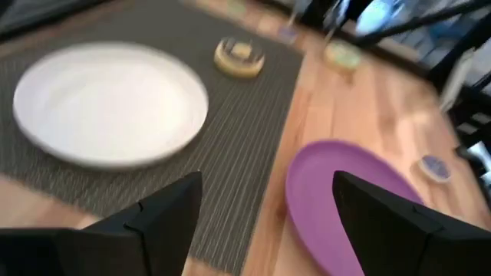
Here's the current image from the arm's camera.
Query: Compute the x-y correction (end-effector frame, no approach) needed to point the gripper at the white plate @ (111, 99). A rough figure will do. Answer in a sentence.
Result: The move is 17 cm to the left and 0 cm up.
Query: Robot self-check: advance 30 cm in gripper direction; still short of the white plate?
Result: No
